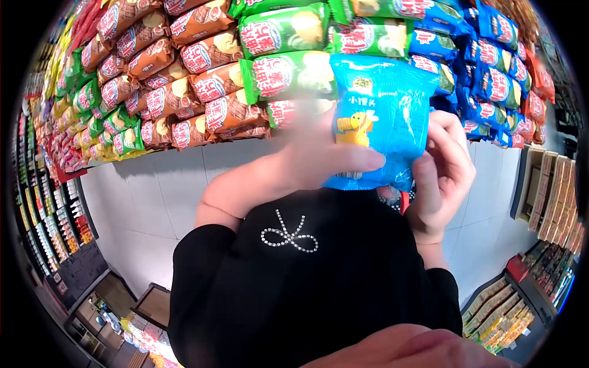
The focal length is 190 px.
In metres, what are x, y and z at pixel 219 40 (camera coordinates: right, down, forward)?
(-0.098, -0.166, 0.164)

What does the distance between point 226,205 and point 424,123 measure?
0.243m

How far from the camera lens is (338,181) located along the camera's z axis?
5.82 inches

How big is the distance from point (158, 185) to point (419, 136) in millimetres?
2045

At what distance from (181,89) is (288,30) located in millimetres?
178

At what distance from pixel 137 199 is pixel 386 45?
2694 millimetres

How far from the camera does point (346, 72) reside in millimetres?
106

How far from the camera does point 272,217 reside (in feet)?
0.695

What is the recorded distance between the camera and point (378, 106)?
0.344 ft

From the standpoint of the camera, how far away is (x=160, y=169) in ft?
4.636

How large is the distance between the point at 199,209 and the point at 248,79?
208mm

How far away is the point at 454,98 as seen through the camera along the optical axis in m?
0.212

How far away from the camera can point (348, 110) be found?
11.1 centimetres

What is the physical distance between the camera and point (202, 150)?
4.392 feet

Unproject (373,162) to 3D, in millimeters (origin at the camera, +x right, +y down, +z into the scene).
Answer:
(47, -11, 117)

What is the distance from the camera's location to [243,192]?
0.210m

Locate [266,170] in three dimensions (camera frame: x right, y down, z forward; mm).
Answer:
(-33, -9, 178)
